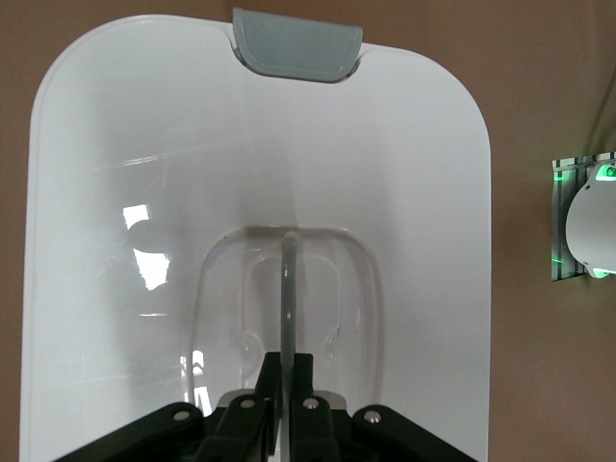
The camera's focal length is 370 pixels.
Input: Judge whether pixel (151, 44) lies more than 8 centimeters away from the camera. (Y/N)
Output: Y
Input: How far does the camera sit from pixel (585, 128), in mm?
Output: That's 576 millimeters.
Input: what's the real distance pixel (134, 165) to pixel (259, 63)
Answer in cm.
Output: I get 8.2 centimeters.
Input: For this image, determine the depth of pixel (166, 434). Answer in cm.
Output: Approximately 10.1 centimeters.
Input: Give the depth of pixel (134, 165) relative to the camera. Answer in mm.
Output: It's 186 millimeters away.
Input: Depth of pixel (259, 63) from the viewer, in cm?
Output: Depth: 19.1 centimeters.
